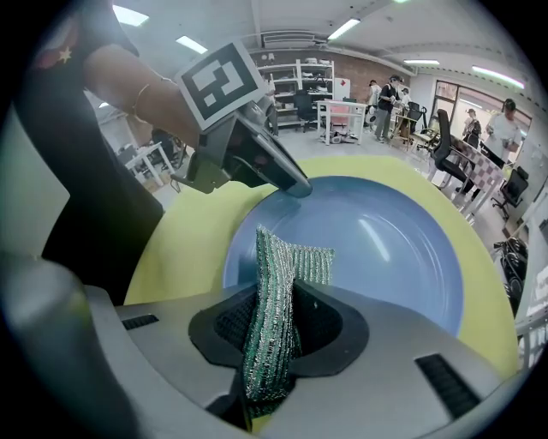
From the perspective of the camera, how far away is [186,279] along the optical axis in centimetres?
14.6

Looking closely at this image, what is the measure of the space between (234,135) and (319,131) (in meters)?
3.276

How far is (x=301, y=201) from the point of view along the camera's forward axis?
18.3 centimetres

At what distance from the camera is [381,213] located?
161 millimetres

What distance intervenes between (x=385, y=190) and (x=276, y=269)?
18.7 centimetres

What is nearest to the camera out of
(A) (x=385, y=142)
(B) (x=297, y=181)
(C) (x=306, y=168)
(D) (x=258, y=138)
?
(D) (x=258, y=138)

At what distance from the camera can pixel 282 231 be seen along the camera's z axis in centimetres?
16.8

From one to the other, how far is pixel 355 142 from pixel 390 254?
3081 millimetres

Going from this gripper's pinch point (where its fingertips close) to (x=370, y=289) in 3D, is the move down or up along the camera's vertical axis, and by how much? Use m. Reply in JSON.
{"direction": "down", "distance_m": 0.025}

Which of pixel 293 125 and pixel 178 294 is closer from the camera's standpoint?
pixel 178 294

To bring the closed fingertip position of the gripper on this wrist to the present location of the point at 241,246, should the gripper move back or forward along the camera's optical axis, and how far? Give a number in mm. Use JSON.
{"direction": "forward", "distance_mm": 31}

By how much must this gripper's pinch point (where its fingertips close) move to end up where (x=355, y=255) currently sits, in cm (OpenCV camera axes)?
(9.7, -0.7, 3.4)

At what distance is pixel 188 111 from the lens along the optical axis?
86 mm

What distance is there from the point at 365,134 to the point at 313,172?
12.686 feet

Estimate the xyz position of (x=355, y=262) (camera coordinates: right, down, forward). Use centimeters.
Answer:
(8.8, 5.2, 13.5)

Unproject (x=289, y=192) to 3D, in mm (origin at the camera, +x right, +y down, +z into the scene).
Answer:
(11, -34, 166)

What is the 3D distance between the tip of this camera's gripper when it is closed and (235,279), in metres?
0.043

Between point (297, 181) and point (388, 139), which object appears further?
point (388, 139)

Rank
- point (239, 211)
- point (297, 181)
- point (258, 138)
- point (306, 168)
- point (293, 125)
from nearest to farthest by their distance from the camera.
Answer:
point (258, 138)
point (297, 181)
point (239, 211)
point (306, 168)
point (293, 125)

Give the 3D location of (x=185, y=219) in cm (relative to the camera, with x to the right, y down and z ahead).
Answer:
(-18.8, 0.3, 22.0)

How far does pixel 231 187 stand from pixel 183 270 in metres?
0.182

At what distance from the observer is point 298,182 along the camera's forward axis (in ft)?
0.509

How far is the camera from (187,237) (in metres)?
0.193

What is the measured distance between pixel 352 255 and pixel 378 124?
146.87 inches

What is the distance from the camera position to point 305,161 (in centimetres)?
29.8

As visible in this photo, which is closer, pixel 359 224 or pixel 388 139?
pixel 359 224

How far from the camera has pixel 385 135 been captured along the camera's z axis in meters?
2.317
